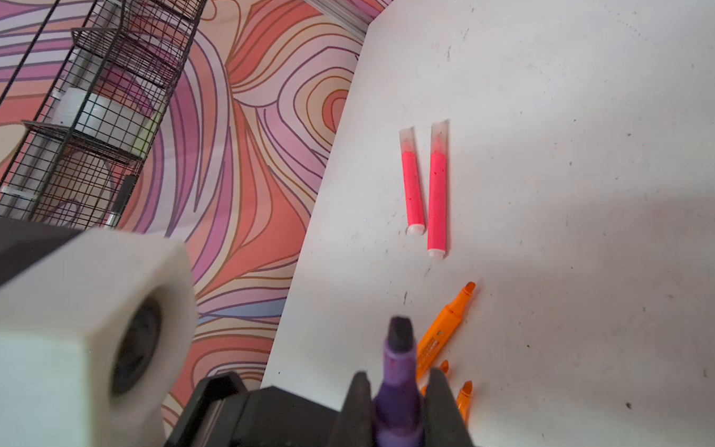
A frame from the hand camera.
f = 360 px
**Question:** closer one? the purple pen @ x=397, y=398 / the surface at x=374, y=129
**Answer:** Pretty sure it's the purple pen @ x=397, y=398.

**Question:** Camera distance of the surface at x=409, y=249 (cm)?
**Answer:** 34.9 cm from the camera.

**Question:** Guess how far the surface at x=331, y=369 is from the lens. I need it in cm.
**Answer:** 41.5 cm or so.

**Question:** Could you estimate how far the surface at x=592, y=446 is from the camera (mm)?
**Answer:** Depth: 169 mm.

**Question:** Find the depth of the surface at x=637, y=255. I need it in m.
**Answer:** Roughly 0.170 m.

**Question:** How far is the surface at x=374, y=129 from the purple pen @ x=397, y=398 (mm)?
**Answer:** I get 461 mm.

